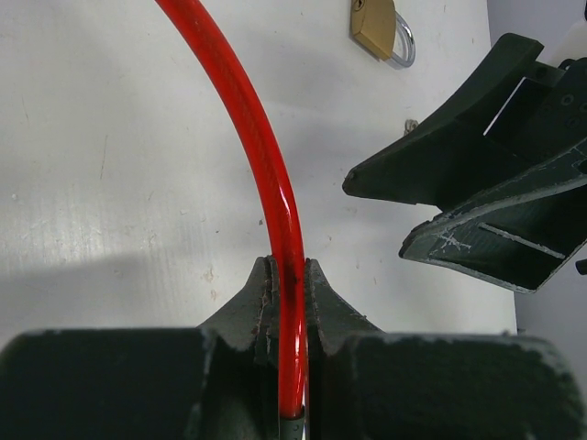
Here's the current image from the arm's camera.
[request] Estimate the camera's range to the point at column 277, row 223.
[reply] 13.5 centimetres
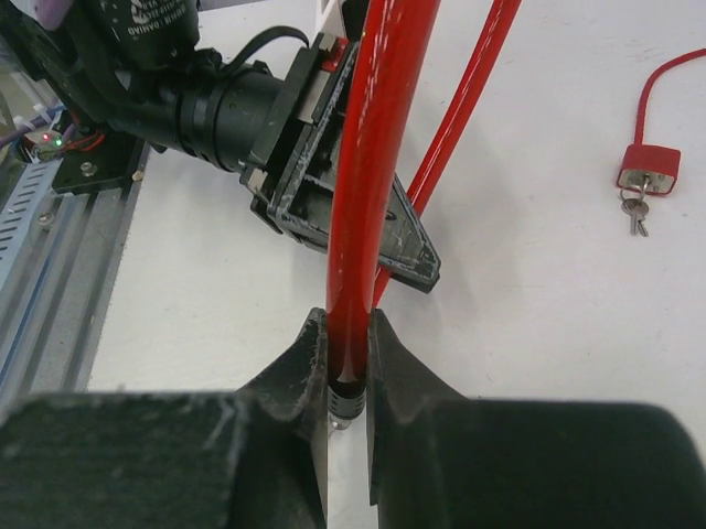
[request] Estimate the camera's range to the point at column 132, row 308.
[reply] 29.0 centimetres
